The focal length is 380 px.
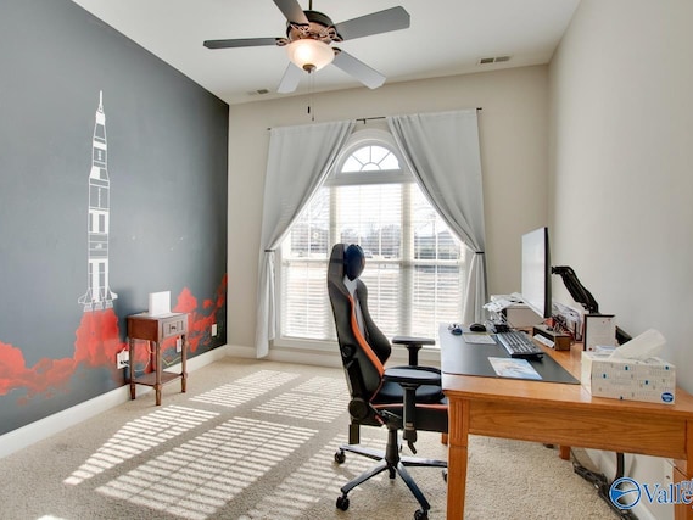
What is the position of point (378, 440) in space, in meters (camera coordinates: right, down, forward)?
(0.21, 1.21, 2.53)

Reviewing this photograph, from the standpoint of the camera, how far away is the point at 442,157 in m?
3.68

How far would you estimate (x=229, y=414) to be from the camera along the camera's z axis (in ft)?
9.37

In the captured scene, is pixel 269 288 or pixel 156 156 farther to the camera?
pixel 269 288

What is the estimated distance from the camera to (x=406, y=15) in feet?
6.37

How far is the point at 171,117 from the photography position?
3542 mm

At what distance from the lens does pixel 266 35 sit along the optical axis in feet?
9.86

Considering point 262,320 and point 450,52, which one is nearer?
point 450,52

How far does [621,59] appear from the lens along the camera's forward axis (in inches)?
78.3

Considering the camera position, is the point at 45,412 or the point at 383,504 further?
the point at 45,412

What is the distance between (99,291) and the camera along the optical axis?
9.25 ft

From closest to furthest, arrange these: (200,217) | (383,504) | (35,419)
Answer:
(383,504) < (35,419) < (200,217)

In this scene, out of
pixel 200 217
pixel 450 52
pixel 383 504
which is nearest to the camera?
pixel 383 504

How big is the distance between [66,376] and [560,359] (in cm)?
309

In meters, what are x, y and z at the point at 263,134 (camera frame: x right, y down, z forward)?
(-0.95, -1.43, 4.29)

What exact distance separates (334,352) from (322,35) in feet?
9.75

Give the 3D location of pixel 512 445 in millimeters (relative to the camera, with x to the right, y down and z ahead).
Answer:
(1078, 1208, 2483)

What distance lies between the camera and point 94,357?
2791 millimetres

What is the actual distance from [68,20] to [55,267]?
1.71m

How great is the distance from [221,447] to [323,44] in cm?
250

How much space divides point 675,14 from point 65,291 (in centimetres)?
361

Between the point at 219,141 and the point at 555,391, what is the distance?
4.07 metres

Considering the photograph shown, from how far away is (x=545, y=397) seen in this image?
1276 mm
